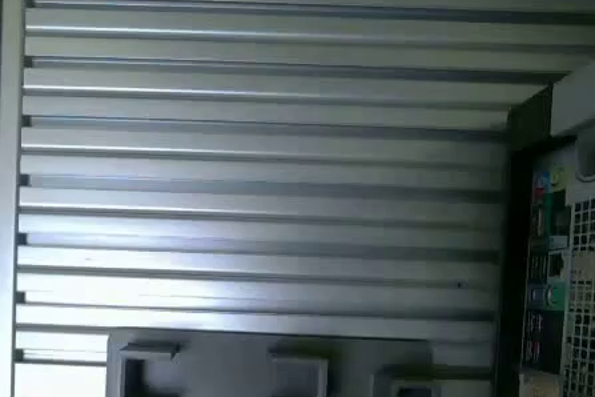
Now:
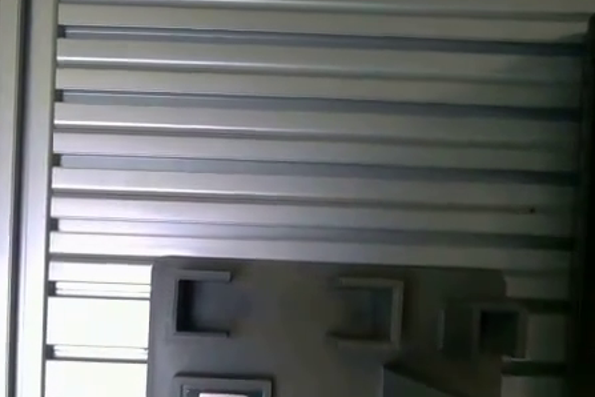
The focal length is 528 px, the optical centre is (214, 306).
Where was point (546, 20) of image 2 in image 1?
[472, 110]
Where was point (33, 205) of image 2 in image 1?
[2, 279]
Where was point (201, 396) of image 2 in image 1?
out of view
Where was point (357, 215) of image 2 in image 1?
[297, 289]
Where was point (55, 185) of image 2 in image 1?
[20, 262]
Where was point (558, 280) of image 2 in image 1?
[482, 349]
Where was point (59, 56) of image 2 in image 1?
[24, 143]
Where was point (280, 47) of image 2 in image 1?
[226, 134]
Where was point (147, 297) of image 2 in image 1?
[104, 363]
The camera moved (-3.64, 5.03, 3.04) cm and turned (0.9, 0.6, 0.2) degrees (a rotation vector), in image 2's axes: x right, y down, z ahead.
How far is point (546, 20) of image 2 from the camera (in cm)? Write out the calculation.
Same point in image 1: (472, 110)
Lens distortion: small
Without the rotation = (472, 110) rotated by (-0.9, -0.6, -0.2) degrees = (463, 119)
Shift in y = 119 - 20 = 99 px
Pixels from centre = 119 - 306 = -187 px
Depth = (focal length × move down - pixels from centre × move ahead) / shift = (528 × 5.03 - (-187) × 3.04) / 99 = (2655.84 - (-568.48)) / 99 = 3224.32 / 99 = 32.6 cm
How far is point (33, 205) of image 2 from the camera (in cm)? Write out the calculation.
Same point in image 1: (2, 279)
Lens distortion: small
Without the rotation = (2, 279) rotated by (-0.9, -0.6, -0.2) degrees = (-4, 288)
Shift in y = 288 - 205 = 83 px
Pixels from centre = 288 - 306 = -18 px
Depth = (focal length × move down - pixels from centre × move ahead) / shift = (528 × 5.03 - (-18) × 3.04) / 83 = (2655.84 - (-54.72)) / 83 = 2710.56 / 83 = 32.7 cm
